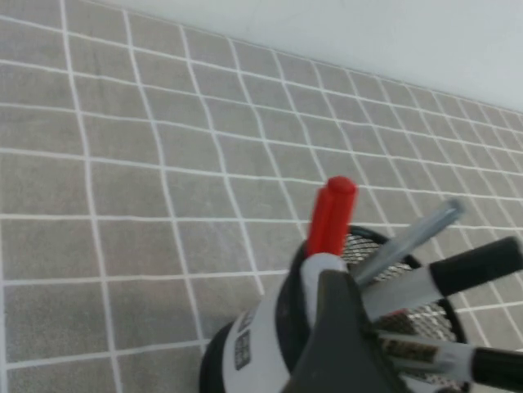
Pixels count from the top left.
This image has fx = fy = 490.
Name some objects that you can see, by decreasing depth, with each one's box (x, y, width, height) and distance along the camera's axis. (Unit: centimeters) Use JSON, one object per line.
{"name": "black mesh pen holder", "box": [342, 226, 129, 166], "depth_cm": 23.7}
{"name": "gray pen", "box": [351, 199, 113, 88], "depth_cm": 22.5}
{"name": "black capped white marker", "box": [362, 237, 161, 84], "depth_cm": 22.0}
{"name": "black capped white marker", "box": [379, 332, 144, 60], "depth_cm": 20.0}

